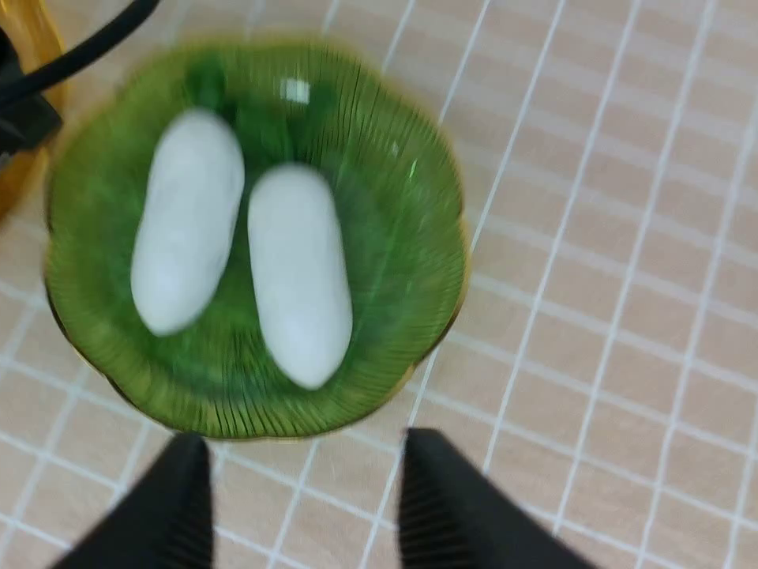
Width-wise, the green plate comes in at 245 mm.
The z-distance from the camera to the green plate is 425 mm.
